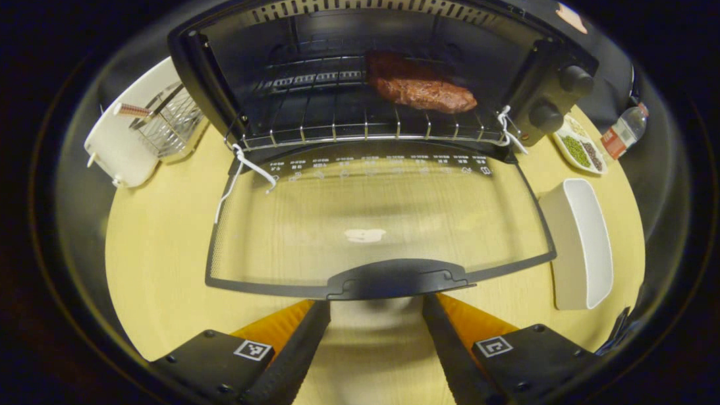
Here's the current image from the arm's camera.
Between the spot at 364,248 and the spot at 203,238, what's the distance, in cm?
approximately 17.6 cm

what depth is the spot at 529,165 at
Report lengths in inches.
approximately 8.2 in

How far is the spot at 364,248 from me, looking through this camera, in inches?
approximately 6.8 in

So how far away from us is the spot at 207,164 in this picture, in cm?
approximately 22.8 cm

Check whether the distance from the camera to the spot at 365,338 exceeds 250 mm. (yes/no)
no

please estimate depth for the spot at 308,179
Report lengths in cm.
approximately 20.5 cm

